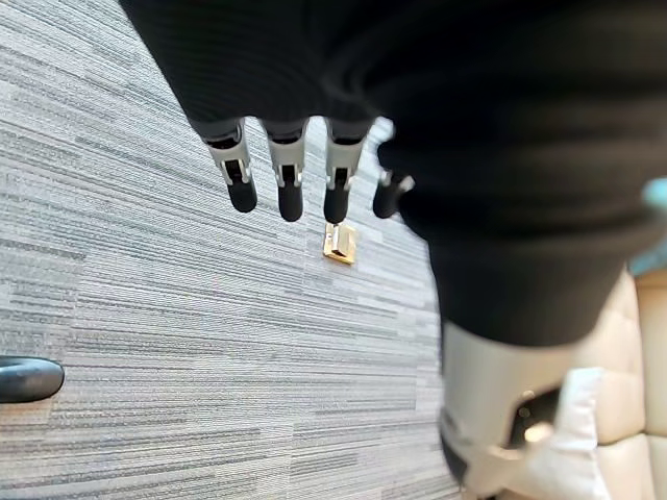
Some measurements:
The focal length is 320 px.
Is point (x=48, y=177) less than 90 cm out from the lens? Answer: Yep
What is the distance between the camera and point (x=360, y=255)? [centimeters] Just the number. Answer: 92.0
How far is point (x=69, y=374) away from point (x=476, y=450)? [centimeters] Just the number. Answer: 63.4
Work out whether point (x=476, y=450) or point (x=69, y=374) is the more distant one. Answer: point (x=69, y=374)
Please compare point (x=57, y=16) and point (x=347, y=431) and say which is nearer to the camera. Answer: point (x=57, y=16)
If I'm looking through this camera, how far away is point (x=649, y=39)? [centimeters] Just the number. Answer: 3.7
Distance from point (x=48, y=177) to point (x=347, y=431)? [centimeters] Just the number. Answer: 80.3
